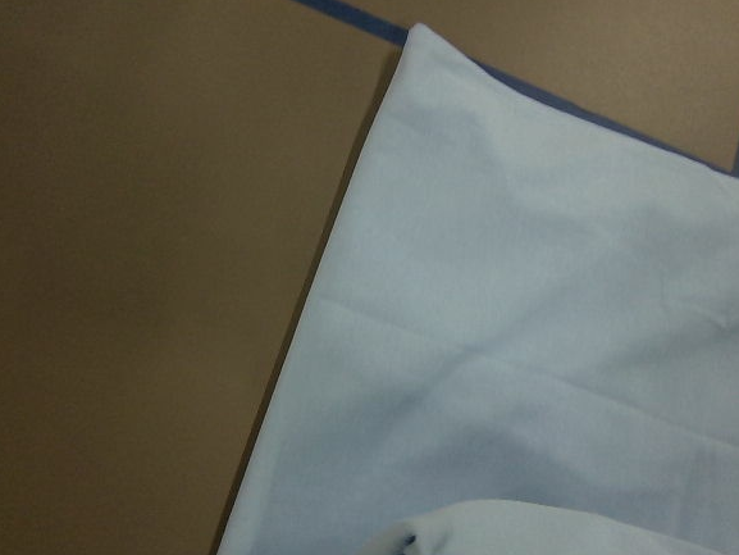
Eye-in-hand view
> Looking at this photo, what's the depth of the shirt at pixel 550,295?
~0.298 m
> Where along the depth axis is point 434,135, counting from the camera?
~0.300 m
> the depth at point 682,450?
~0.296 m
